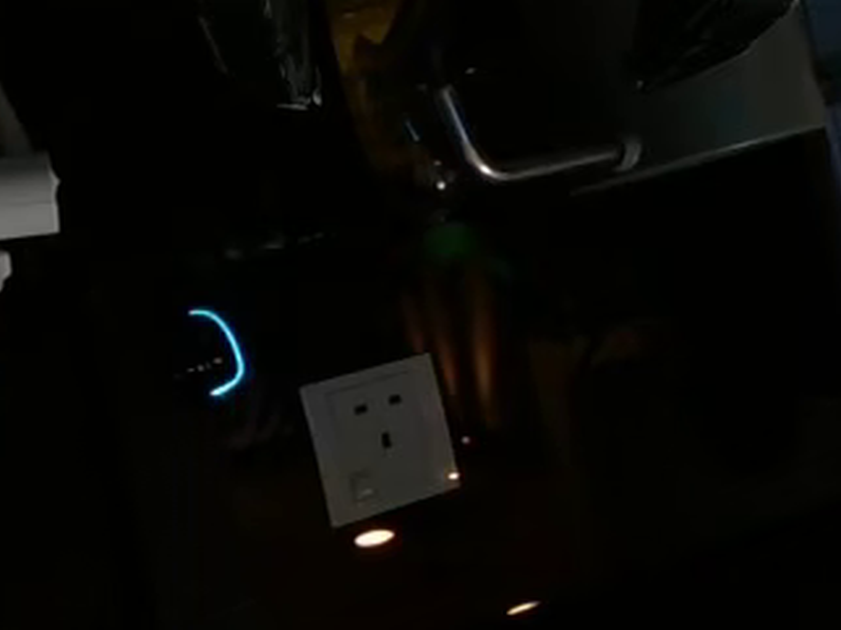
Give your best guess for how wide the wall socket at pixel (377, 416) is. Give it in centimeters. ~7.7 centimeters
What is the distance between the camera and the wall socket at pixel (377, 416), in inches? ~23.3 inches
